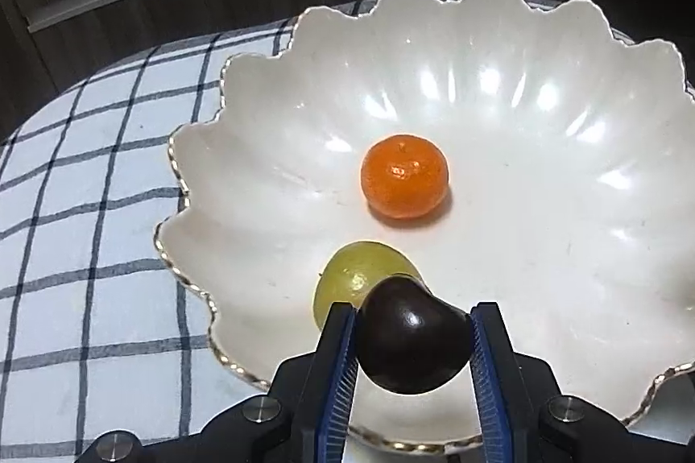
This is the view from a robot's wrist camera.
- Is the dark cherry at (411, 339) too wide to fit in the gripper, which opens to 40 mm?
A. No
B. Yes
- A
- to bring the dark cherry to the scalloped white bowl at (600, 212), closer to camera or farther from camera?
A. closer
B. farther
- B
- in this photo, which way does the dark cherry have to slide to end up at the checked cloth at (63, 335): right or left?
A. left
B. right
- A
- right or left: where does the dark cherry have to go to get to the scalloped white bowl at (600, 212)?
A. left
B. right
- B
- The dark cherry is fixed in place. Closer to the camera or farther from it: which way does the checked cloth at (63, 335) have to go to reach it?
A. closer
B. farther
- A
